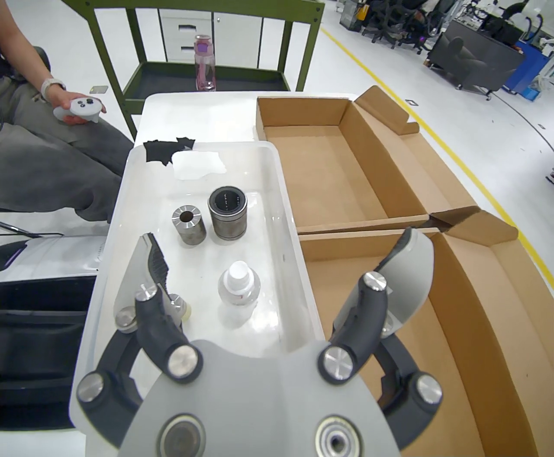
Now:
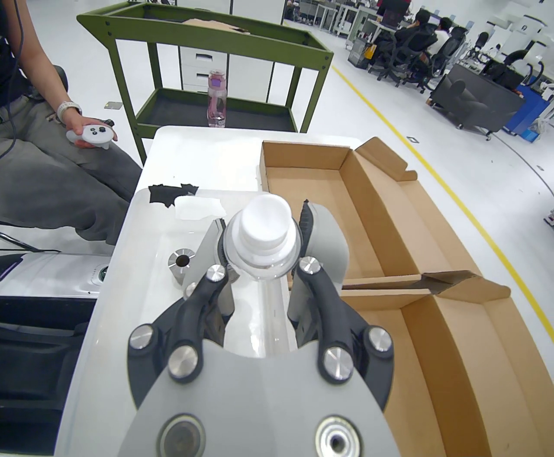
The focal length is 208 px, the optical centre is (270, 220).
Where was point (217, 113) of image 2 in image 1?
[207, 82]
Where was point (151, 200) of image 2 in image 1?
[148, 158]
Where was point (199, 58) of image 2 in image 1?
[182, 29]
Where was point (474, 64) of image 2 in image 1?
[471, 21]
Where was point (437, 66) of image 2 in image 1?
[433, 25]
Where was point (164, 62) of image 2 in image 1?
[146, 36]
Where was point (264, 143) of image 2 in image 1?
[259, 98]
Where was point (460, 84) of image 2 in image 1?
[458, 41]
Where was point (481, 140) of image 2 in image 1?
[481, 100]
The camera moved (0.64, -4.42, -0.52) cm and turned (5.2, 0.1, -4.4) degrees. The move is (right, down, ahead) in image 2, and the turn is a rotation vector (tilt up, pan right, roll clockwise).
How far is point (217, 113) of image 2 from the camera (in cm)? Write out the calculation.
Same point in image 1: (207, 82)
Lens distortion: small
Without the rotation = (207, 82) rotated by (-5.2, -0.1, 4.4) degrees = (220, 104)
Shift in y = 104 - 113 = -9 px, too small to triangulate
Estimated depth: about 88.0 cm
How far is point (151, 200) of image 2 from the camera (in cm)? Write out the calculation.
Same point in image 1: (148, 158)
Lens distortion: small
Without the rotation = (148, 158) rotated by (-5.2, -0.1, 4.4) degrees = (155, 169)
Shift in y = 169 - 200 = -31 px
Pixels from centre = 169 - 220 = -51 px
Depth = (focal length * move down - pixels from centre * move ahead) / shift = (208 * (-4.42) - (-51) * (-0.52)) / (-31) = (-919.36 - 26.52) / (-31) = -945.88 / (-31) = 30.5 cm
